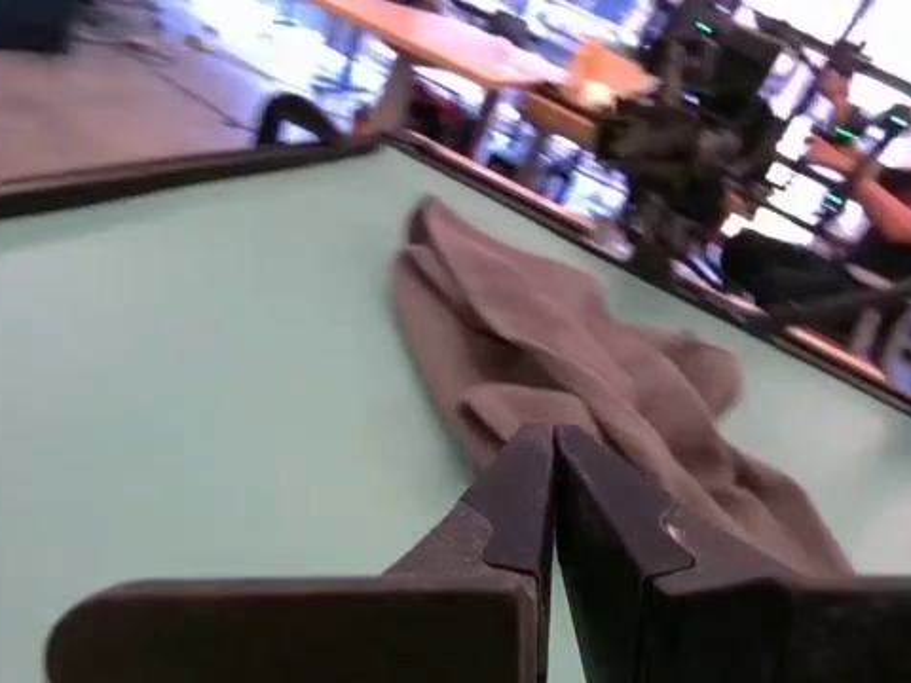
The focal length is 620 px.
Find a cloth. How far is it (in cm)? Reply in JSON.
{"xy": [528, 357], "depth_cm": 37.0}
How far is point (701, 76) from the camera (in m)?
0.551
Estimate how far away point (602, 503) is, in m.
0.074
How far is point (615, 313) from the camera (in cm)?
61.3
